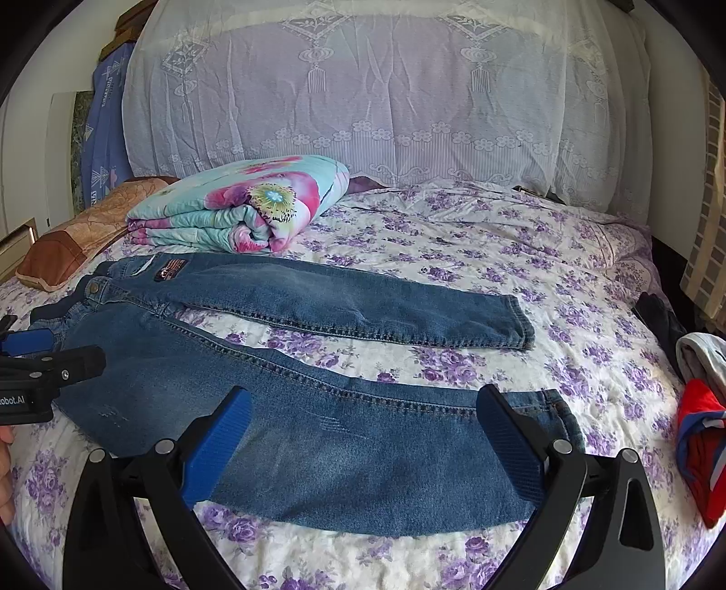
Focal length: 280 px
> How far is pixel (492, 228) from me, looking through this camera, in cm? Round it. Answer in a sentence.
Pixel (492, 228) appears at a camera distance of 59 centimeters.
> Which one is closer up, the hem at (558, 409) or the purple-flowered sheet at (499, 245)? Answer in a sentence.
When the hem at (558, 409) and the purple-flowered sheet at (499, 245) are compared by distance to the camera, the closer is the hem.
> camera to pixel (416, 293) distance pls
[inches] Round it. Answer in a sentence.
Pixel (416, 293) has a depth from the camera of 14 inches.
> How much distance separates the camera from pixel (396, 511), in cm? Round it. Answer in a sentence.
Along the camera's viewing axis, pixel (396, 511) is 14 centimeters out.
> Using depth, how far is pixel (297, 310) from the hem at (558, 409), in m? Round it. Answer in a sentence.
Between pixel (297, 310) and the hem at (558, 409), the distance is 0.29 meters.
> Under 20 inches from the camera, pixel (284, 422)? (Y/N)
Y.
